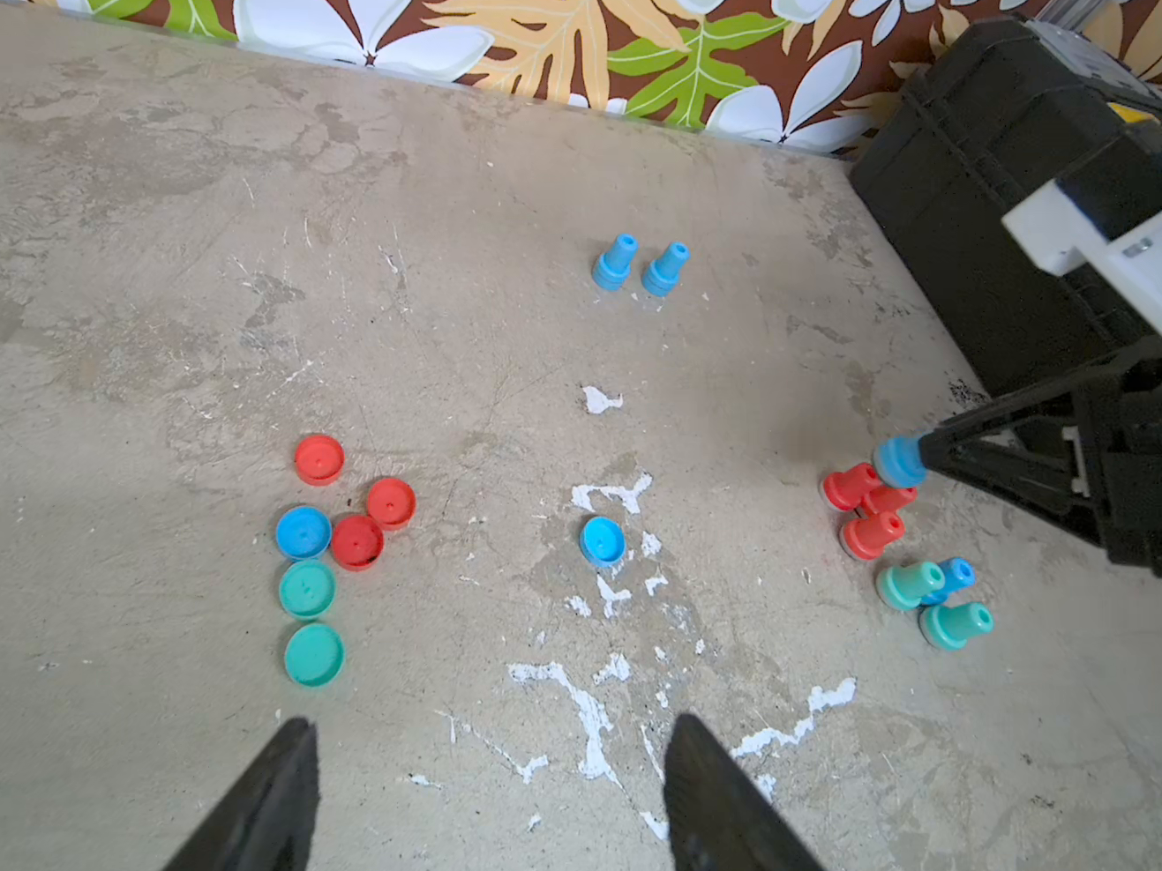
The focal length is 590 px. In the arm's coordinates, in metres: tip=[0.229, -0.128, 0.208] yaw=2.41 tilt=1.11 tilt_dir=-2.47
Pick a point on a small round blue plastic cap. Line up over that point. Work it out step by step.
Small round blue plastic cap: at (303, 528)
Spot straight below the gripper: (356, 818)
Error right in the picture ≈ -0.043 m
Error up in the picture ≈ 0.115 m
Picture right, in the arm's axes = (cos(yaw), sin(yaw)) = (cos(2.41), sin(2.41)) = (-0.744, 0.668)
Picture up, in the arm's axes = (-sin(yaw), cos(yaw)) = (-0.668, -0.744)
Move = error right × picture right + error up × picture up = -0.043 × (-0.744, 0.668) + 0.115 × (-0.668, -0.744) = (-0.045, -0.114) m
Goal = tip + move = (0.229, -0.128) + (-0.045, -0.114) = (0.184, -0.242) m
Length of the move = √((-0.045)² + (-0.114)²) = 0.123 m
Lined up to begin with (within 0.02 m)? 0.123 ≥ 0.02, so no
